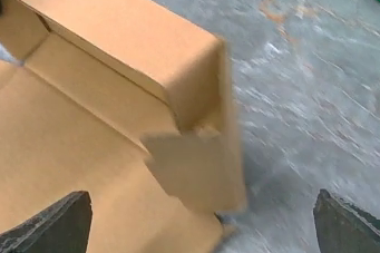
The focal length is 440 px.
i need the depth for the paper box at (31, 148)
8.5 inches.

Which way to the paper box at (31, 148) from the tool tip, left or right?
Left.

